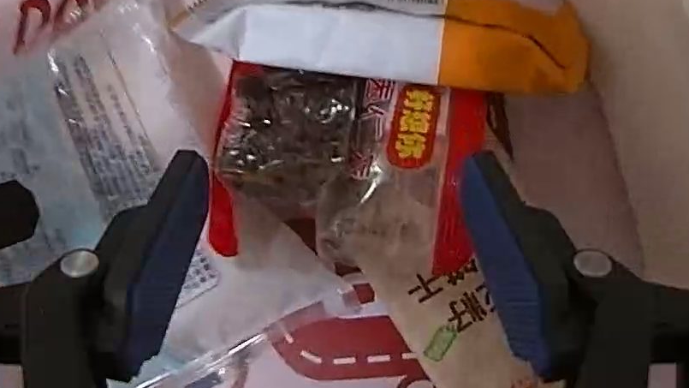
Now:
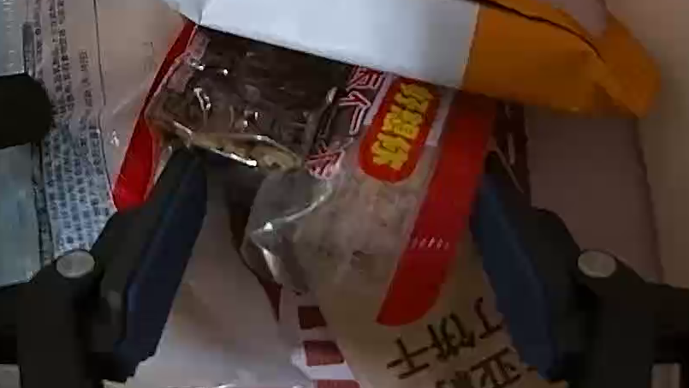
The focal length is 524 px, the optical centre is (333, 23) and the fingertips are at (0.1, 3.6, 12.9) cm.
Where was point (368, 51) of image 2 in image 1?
[368, 66]
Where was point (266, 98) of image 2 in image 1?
[305, 126]
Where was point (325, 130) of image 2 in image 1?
[356, 141]
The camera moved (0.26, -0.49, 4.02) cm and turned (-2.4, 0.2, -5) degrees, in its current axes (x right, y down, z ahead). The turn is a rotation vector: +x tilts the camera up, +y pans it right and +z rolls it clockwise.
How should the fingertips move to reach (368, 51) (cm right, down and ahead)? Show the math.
Match in image 1: (368, 66)
Lens distortion: small
Without the rotation = (368, 66) rotated by (2.4, -0.2, 5) degrees = (363, 47)
Shift in x = 363 - 368 = -5 px, too small to triangulate
Depth by eye ≈ 11.1 cm
Right of the camera = (x - centre x) × depth / focal length = (368 - 333) × 11.1 / 524 = 0.7 cm
Down from the camera = (y - centre y) × depth / focal length = (51 - 23) × 11.1 / 524 = 0.6 cm
Offset = (right, down, depth) - fingertips = (0.7, 0.6, 11.1) - (0.1, 3.6, 12.9) = (0.6, -3.0, -1.8) cm
Between the fingers? no
